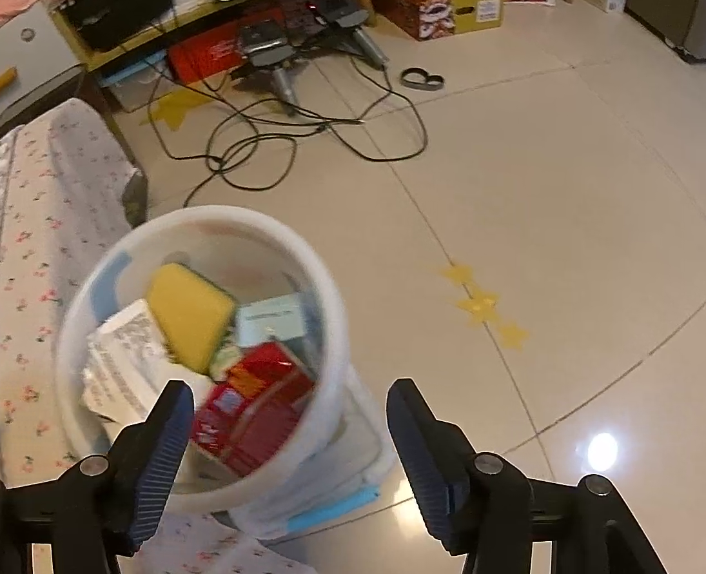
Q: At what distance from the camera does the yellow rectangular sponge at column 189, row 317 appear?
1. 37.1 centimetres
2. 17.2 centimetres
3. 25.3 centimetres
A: 3
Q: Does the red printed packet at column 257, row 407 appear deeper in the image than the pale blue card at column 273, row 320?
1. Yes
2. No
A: 2
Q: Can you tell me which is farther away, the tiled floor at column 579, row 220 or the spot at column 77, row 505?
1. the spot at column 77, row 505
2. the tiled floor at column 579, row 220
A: 2
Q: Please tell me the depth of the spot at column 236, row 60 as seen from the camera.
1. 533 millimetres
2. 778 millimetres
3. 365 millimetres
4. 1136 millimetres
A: 2
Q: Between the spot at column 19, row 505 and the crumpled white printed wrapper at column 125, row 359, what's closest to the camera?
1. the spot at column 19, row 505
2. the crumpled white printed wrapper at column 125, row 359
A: 1
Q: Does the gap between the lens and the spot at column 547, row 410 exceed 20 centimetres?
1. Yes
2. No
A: 1
